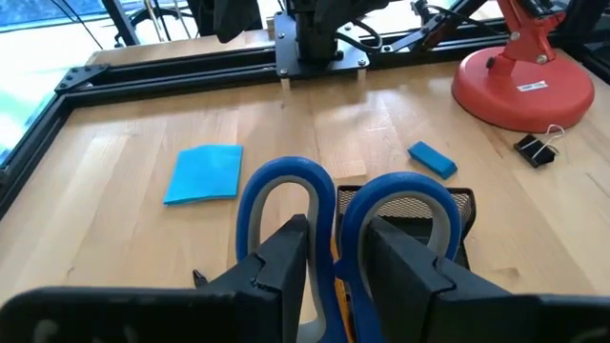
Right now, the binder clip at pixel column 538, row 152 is 11.7 in from the gripper tips.
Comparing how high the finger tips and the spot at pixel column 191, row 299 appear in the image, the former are higher.
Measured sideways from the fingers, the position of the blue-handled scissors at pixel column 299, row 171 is 0.5 in to the left.
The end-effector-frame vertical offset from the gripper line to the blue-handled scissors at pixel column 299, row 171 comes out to 0.9 in up.
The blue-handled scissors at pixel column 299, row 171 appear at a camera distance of 3.9 in.
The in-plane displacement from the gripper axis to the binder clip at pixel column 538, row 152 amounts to 8.7 in to the right and 1.1 in down.
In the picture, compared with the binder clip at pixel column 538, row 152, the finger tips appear lower.
